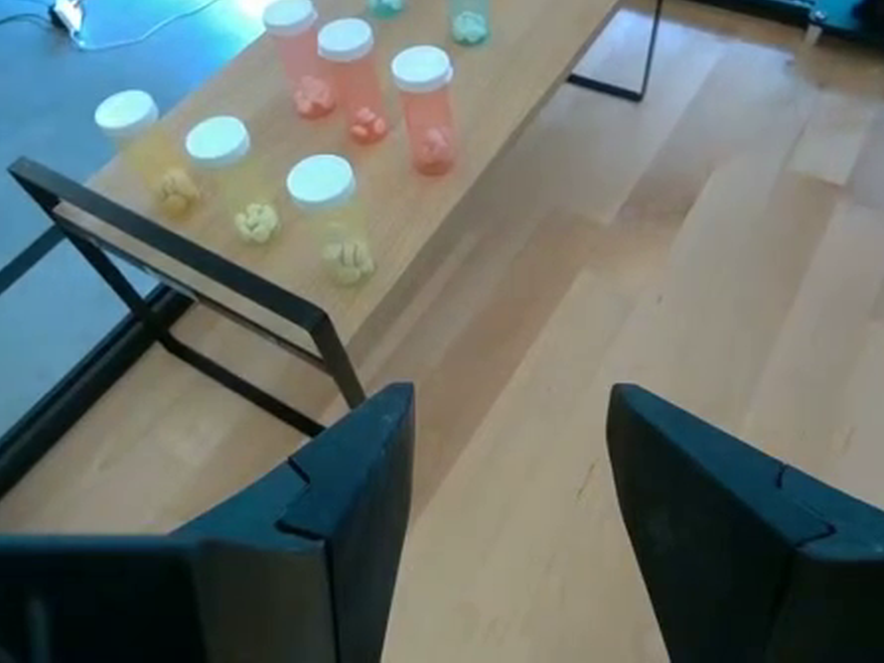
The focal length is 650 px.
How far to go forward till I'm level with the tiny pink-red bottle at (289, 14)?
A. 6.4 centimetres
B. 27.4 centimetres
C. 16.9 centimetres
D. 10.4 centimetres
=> B
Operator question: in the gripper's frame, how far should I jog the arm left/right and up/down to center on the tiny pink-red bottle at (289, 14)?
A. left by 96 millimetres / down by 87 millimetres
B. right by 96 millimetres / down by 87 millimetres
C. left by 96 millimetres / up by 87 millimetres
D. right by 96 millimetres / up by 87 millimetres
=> C
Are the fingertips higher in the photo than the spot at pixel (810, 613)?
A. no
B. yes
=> B
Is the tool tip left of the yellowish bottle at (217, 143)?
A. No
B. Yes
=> A
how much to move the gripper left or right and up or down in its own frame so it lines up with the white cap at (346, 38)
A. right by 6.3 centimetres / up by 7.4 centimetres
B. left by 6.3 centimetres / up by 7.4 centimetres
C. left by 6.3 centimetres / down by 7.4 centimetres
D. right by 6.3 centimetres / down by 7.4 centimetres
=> B
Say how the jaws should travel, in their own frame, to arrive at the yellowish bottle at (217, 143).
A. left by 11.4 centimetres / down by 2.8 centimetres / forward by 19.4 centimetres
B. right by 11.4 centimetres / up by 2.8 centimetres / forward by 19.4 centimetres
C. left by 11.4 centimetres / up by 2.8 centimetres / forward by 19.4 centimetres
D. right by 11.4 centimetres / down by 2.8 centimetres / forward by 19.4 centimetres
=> C
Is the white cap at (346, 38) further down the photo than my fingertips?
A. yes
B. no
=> B
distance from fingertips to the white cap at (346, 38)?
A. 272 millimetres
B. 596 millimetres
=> A
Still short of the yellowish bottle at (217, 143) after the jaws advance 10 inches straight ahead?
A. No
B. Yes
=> A
